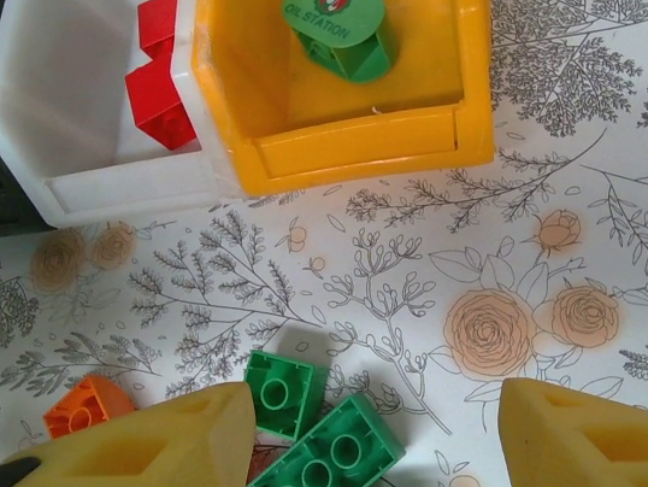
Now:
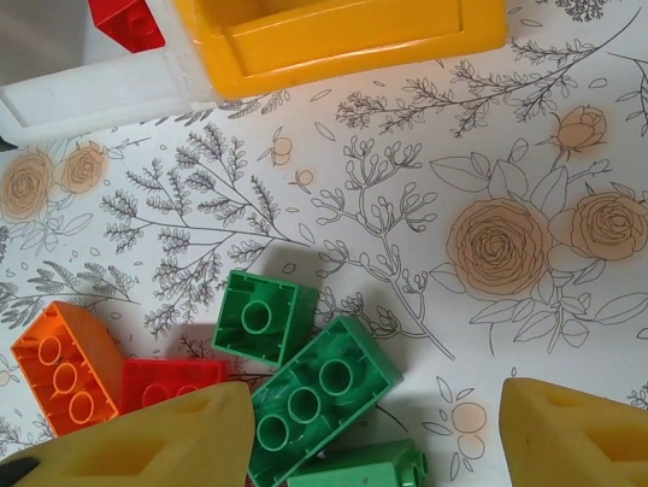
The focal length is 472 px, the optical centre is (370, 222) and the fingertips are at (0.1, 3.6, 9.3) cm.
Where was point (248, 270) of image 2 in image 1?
[265, 347]
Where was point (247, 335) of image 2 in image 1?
[266, 410]
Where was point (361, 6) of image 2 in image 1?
[372, 127]
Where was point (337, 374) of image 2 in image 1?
[347, 448]
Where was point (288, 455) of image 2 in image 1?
out of view
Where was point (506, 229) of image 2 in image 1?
[496, 317]
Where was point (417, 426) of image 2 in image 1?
out of view
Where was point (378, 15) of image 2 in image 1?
[387, 134]
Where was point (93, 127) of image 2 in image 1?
[128, 213]
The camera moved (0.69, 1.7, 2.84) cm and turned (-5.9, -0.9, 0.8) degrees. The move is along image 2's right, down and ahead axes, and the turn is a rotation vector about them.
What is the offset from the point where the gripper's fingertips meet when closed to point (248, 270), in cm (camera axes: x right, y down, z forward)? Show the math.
Same point in image 1: (265, 347)
Lens distortion: small
With the camera's turn undone = (265, 347) rotated by (5.9, 0.9, -0.8) degrees = (276, 297)
Disparity in x = 276 - 248 = 28 px
Pixels from centre = 276 - 370 = -94 px
Depth = (focal length * move right - pixels from centre * move ahead) / disparity = (472 * 0.69 - (-94) * 2.84) / 28 = (325.68 - (-266.96)) / 28 = 592.64 / 28 = 21.2 cm
Right of the camera = (x - centre x) * depth / focal length = (248 - 370) * 21.2 / 472 = -5.5 cm
Down from the camera = (y - centre y) * depth / focal length = (270 - 222) * 21.2 / 472 = 2.2 cm
From the fingertips = (right, down, depth) - fingertips = (-5.5, 2.2, 21.2) - (0.1, 3.6, 9.3) = (-5.6, -1.4, 11.9) cm
Between the fingers? no
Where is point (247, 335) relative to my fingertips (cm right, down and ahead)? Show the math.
Same point in image 1: (266, 410)
Lens distortion: small
With the camera's turn undone = (266, 410) rotated by (5.9, 0.9, -0.8) degrees = (279, 357)
Disparity in x = 279 - 247 = 32 px
Pixels from centre = 279 - 370 = -91 px
Depth = (focal length * move right - pixels from centre * move ahead) / disparity = (472 * 0.69 - (-91) * 2.84) / 32 = (325.68 - (-258.44)) / 32 = 584.12 / 32 = 18.3 cm
Right of the camera = (x - centre x) * depth / focal length = (247 - 370) * 18.3 / 472 = -4.8 cm
Down from the camera = (y - centre y) * depth / focal length = (335 - 222) * 18.3 / 472 = 4.4 cm
From the fingertips = (right, down, depth) - fingertips = (-4.8, 4.4, 18.3) - (0.1, 3.6, 9.3) = (-4.9, 0.8, 9.0) cm
Between the fingers? no
